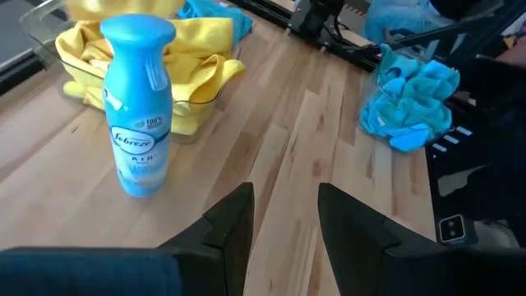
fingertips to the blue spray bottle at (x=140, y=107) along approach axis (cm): 12.0
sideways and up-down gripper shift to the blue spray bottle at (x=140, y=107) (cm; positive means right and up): -11.3, 1.4
